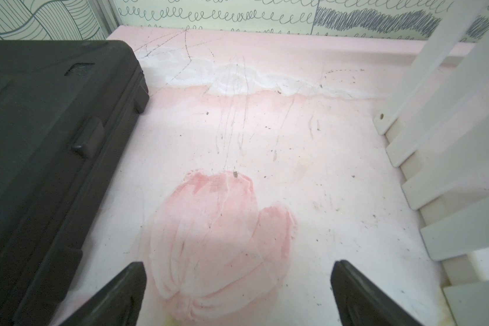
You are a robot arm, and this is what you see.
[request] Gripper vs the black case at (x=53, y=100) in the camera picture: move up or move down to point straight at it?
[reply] Up
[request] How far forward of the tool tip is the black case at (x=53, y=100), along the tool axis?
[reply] Around 8.7 cm
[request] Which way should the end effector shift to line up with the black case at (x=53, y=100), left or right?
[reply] Left
